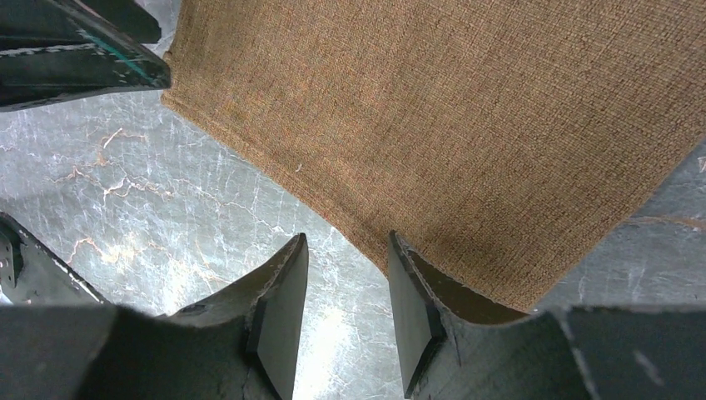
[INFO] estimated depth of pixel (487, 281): 0.15 m
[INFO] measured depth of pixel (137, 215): 0.28 m
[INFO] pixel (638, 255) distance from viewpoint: 0.13 m
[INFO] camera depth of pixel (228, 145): 0.21 m
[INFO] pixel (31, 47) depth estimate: 0.15 m
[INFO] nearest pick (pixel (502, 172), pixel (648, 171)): Pixel (648, 171)
